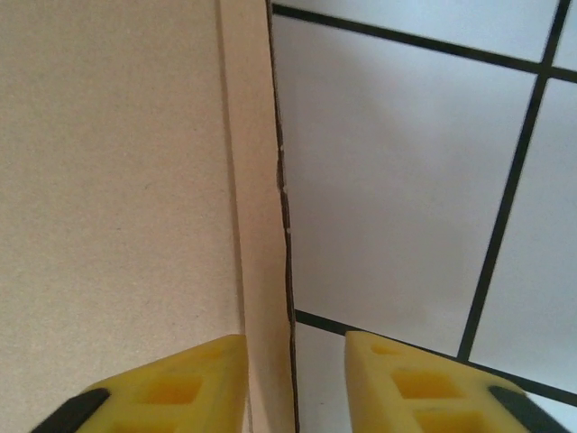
What's the length of the vector from the surface at column 386, row 188 to the surface at column 356, row 317? 2 in.
How far off is the surface at column 285, row 275 from whoever took this picture? 5 in.
Is the separation between the surface at column 498, row 60 and the camera under 3 in? Nope.
Please tell me the depth of the surface at column 194, row 141 as seen from the camera. 5 in.
